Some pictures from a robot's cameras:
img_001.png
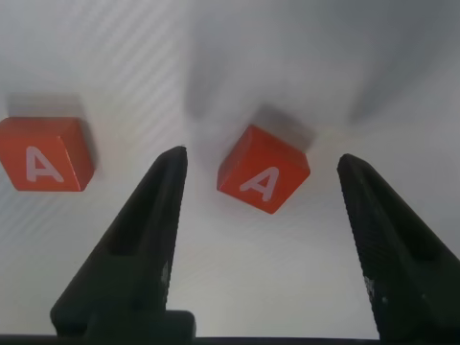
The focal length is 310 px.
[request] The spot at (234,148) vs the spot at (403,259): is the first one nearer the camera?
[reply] Nope.
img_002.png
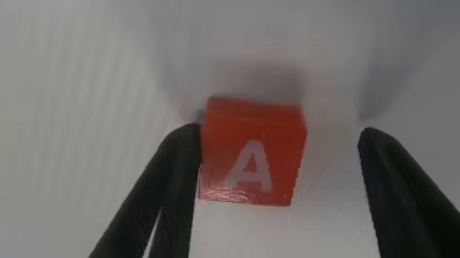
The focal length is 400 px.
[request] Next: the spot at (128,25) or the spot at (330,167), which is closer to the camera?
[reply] the spot at (128,25)
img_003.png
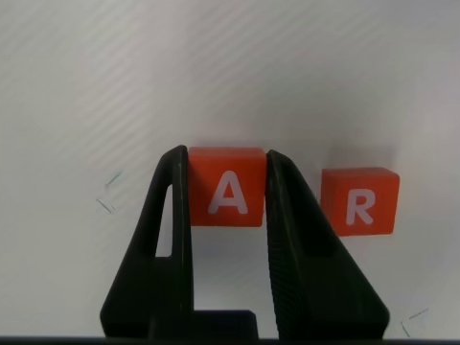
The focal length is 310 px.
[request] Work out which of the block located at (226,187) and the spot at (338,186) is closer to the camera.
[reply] The block located at (226,187) is closer.
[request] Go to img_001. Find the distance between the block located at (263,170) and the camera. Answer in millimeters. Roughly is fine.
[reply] I'd estimate 127 millimetres.
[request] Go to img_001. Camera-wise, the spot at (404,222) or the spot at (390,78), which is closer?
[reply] Should be the spot at (404,222).
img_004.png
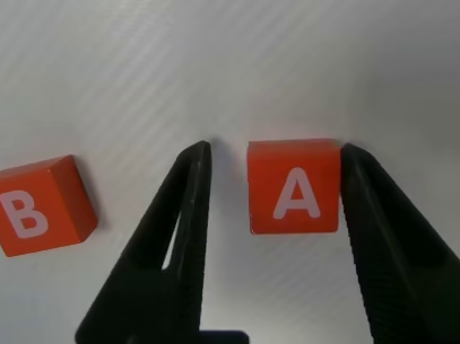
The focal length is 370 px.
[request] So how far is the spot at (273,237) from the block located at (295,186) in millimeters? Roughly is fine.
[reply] Estimated: 30 millimetres.
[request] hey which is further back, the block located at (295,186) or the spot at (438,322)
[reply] The block located at (295,186) is the farther one.
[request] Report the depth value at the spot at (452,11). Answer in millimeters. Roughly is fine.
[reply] Approximately 110 millimetres.
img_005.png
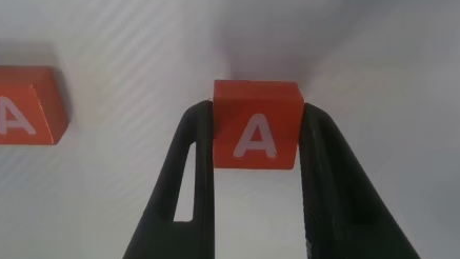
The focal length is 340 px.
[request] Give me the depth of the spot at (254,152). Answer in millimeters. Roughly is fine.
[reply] That's 125 millimetres.
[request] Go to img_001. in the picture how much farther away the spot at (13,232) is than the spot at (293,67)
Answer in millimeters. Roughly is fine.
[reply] Around 56 millimetres, I think.
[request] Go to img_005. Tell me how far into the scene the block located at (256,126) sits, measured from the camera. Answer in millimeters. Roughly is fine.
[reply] The block located at (256,126) sits about 119 millimetres away.
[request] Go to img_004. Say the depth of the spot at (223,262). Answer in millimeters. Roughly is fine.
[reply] It's roughly 144 millimetres from the lens.
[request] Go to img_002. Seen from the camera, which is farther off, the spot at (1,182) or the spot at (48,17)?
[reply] the spot at (1,182)
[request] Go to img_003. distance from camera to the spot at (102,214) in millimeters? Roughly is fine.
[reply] 152 millimetres.
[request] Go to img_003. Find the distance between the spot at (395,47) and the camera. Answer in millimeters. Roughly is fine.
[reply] The camera is 145 millimetres from the spot at (395,47).
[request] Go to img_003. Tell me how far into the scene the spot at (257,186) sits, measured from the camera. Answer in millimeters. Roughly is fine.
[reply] The camera is 123 millimetres from the spot at (257,186).
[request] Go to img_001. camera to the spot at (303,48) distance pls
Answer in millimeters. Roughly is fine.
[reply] It's roughly 112 millimetres from the lens.
